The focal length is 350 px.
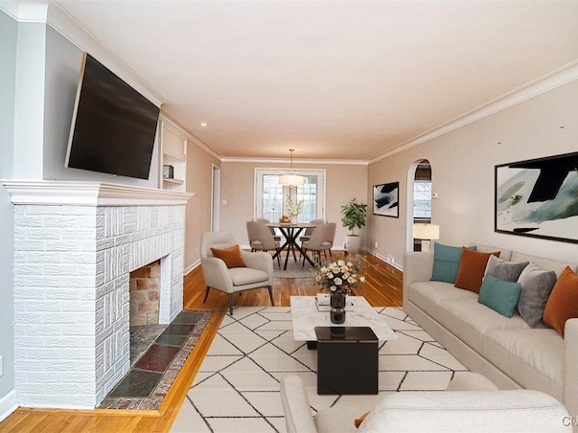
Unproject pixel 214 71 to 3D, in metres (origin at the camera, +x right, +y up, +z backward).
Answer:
(-0.66, 1.29, -3.15)

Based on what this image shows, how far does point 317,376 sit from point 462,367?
1.25 metres

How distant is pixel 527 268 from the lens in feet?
9.41

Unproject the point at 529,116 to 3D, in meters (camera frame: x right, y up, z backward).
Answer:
(2.37, 0.98, -3.45)

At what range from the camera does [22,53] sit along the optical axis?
2209 millimetres

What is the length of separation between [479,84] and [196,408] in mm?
3647

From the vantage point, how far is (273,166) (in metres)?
9.41

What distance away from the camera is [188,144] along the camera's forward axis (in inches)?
238

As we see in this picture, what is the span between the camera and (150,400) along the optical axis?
2368mm

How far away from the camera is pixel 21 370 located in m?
2.26

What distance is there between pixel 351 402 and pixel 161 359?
1.60m

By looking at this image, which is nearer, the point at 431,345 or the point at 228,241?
the point at 431,345

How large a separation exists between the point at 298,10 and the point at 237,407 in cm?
252

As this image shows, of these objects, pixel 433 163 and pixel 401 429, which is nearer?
pixel 401 429

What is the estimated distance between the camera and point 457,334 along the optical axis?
2.93 meters

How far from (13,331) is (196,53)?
2295 mm

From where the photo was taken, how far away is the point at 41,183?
6.98ft

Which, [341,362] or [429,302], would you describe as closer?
[341,362]

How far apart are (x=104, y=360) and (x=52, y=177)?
127 centimetres

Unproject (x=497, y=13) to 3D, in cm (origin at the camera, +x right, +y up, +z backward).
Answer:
(126, 123, -213)

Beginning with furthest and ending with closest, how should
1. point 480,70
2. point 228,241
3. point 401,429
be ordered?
point 228,241 > point 480,70 > point 401,429

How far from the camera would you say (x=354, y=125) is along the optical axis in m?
5.26

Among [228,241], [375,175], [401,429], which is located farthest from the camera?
[375,175]
